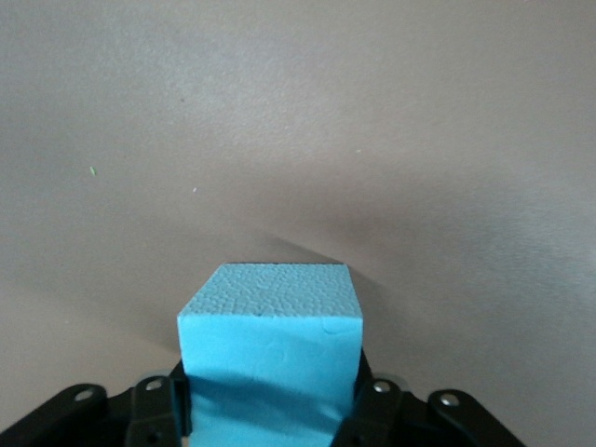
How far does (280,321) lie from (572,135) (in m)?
0.144

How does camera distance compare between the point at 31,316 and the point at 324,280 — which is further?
the point at 31,316

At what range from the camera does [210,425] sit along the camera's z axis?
125 mm

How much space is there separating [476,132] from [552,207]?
0.157 feet

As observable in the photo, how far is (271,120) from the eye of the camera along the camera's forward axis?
159mm

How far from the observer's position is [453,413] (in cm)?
10.1

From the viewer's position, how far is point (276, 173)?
0.163 m

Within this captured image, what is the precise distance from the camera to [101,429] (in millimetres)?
102

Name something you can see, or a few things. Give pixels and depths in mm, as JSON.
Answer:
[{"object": "light blue block", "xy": [271, 349], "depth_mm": 117}]

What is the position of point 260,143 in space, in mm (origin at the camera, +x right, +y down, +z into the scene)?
(-18, -37, 161)

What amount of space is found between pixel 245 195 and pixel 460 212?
0.097 m

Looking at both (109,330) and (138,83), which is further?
(109,330)

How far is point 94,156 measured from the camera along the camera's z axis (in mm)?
167

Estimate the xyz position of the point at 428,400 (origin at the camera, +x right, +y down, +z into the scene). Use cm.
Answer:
(3.9, 5.3, 10.9)

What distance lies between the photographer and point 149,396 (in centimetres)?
10.7

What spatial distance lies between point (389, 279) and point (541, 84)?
104mm

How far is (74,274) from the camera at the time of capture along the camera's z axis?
0.589 feet
